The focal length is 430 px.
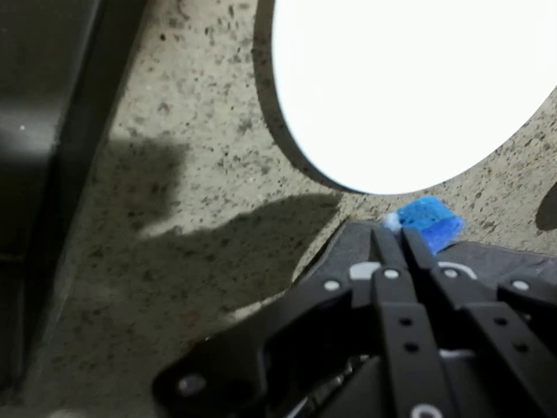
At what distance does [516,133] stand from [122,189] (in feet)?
0.981

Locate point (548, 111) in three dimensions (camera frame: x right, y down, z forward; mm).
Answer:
(221, -80, 330)

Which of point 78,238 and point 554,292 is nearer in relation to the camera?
point 554,292

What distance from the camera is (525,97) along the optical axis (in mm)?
291

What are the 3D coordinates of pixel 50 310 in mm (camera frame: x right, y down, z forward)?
(-141, 63, 278)

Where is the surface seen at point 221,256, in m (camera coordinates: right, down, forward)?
(-0.039, 0.034, 0.303)

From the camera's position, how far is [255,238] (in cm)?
30.3

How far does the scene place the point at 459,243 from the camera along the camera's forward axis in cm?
39.9

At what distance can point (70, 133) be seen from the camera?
1.120 feet

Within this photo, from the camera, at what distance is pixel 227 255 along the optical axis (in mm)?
304

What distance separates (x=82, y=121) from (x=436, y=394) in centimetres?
30.2

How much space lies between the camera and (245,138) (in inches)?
9.72

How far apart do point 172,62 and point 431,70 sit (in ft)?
0.498

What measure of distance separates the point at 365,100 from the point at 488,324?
0.579 ft

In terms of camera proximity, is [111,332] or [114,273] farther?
[111,332]

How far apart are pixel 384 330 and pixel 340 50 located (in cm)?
16.8

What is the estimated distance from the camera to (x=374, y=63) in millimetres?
235

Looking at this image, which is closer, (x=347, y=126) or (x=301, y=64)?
(x=301, y=64)

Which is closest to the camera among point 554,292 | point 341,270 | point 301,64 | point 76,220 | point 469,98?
point 554,292

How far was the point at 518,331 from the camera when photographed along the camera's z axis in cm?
9.0

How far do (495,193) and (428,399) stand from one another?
355 mm

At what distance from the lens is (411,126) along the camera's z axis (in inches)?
10.59

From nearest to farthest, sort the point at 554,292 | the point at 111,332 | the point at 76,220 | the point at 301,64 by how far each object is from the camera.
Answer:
the point at 554,292, the point at 301,64, the point at 76,220, the point at 111,332
